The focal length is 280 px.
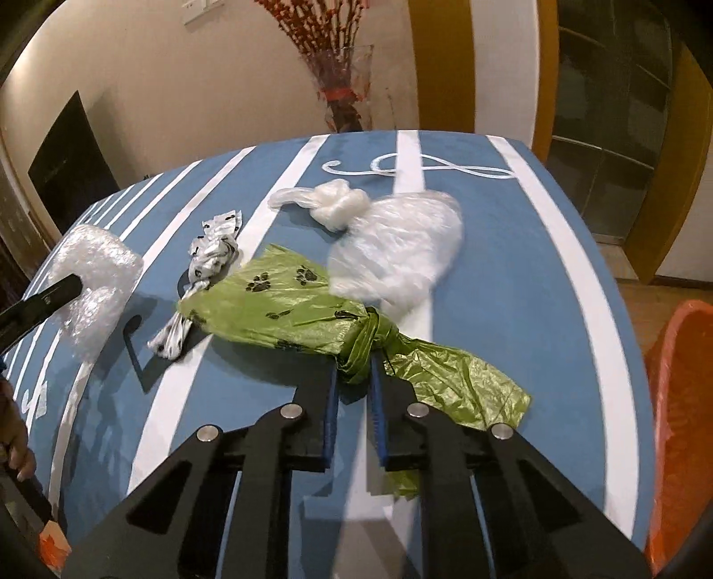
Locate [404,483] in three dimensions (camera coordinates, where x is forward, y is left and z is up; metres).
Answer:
(0.090, -0.019, -0.078)

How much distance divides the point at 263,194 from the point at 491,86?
2.320ft

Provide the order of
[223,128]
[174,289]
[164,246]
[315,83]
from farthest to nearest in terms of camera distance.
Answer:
[223,128] > [315,83] > [164,246] > [174,289]

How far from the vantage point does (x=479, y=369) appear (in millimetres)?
112

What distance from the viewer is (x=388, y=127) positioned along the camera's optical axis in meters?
0.708

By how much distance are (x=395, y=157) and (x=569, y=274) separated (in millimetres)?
220

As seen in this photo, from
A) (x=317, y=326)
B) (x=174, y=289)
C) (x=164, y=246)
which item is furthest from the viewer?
(x=164, y=246)

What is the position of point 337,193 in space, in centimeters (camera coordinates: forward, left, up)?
(19.4, 1.4, 7.0)

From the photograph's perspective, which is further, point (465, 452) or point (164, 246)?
point (164, 246)

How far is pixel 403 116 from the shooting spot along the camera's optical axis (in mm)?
674

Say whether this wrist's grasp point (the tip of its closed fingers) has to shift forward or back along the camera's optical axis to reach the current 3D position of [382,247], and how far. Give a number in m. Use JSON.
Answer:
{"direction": "forward", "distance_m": 0.037}

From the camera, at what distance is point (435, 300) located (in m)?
0.155

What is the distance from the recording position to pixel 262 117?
0.717 metres

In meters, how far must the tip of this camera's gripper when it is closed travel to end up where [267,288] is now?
0.062

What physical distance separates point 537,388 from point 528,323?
39 millimetres

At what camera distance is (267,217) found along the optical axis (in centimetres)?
23.8

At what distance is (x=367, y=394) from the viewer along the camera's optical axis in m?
0.125

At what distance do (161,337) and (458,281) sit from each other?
198 mm

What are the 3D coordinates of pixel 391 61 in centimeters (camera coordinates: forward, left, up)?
(54.3, -9.4, 60.9)

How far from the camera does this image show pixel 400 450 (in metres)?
0.064

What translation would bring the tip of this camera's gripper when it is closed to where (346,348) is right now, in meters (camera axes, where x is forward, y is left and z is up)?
(-0.021, 0.005, 0.013)

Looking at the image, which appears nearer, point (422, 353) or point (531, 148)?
point (422, 353)

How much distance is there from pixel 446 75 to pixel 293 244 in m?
0.688

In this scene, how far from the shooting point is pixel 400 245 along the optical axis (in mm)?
168

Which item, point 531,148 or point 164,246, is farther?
point 531,148

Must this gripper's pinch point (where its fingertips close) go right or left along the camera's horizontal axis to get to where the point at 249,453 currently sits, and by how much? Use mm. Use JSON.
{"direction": "left", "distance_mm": 28}

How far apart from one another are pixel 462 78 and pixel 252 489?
832 mm
